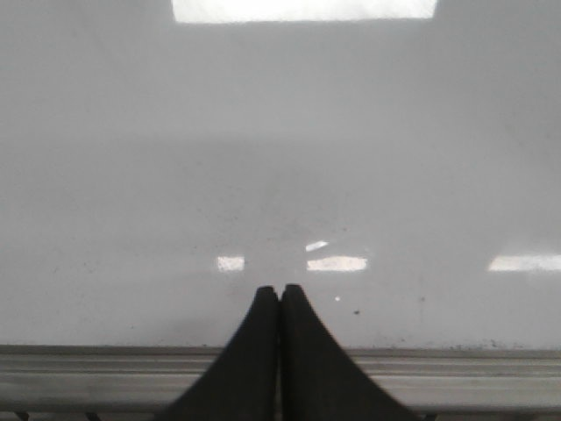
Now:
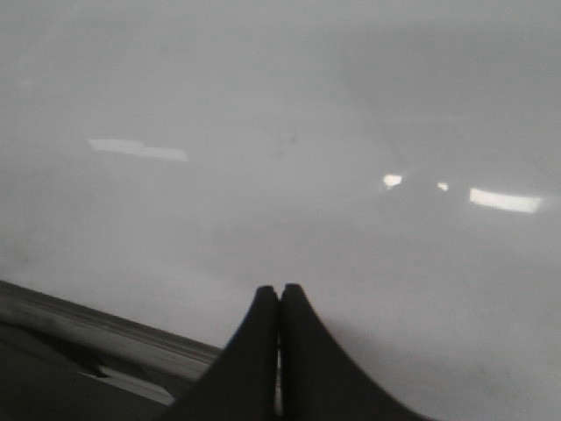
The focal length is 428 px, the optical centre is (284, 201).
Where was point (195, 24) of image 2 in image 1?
out of view
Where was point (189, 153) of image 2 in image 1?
out of view
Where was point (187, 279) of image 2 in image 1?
out of view
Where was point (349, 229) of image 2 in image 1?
[68, 145]
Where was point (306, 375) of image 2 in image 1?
on the gripper
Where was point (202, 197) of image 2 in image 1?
out of view
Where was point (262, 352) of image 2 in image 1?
on the gripper
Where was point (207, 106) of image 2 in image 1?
out of view
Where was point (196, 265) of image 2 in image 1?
out of view
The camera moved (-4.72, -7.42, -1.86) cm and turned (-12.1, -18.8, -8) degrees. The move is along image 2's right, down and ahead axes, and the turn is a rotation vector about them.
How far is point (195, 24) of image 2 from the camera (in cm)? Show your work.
Match in image 1: out of view, so can't triangulate
Depth by eye ≈ 20.7 cm
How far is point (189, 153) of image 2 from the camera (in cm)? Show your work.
Match in image 1: out of view, so can't triangulate
Depth by eye ≈ 21.2 cm
